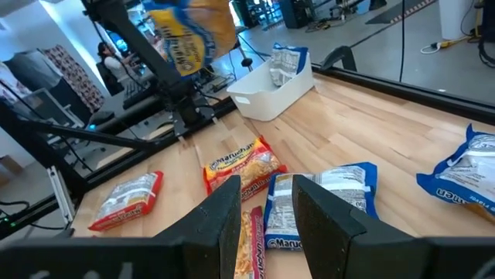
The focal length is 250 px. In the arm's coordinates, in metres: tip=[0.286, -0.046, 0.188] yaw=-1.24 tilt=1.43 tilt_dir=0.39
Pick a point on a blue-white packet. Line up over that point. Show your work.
Blue-white packet: at (459, 182)
Where the gripper would land: below the picture
Gap right in the picture ≈ 0.148 m
Gap up in the picture ≈ 0.104 m
Picture right, in the arm's axes = (cos(yaw), sin(yaw)) = (cos(-1.24), sin(-1.24)) = (0.325, -0.946)
Picture up, in the arm's axes = (-sin(yaw), cos(yaw)) = (0.946, 0.325)
Move = gap right × picture right + gap up × picture up = 0.148 × (0.325, -0.946) + 0.104 × (0.946, 0.325) = (0.146, -0.106) m
Target = tip + move = (0.286, -0.046) + (0.146, -0.106) = (0.432, -0.152) m
Length of the move = √(0.146² + (-0.106)²) = 0.180 m
Lined up already (within 0.02 m)? 0.180 ≥ 0.02, so no
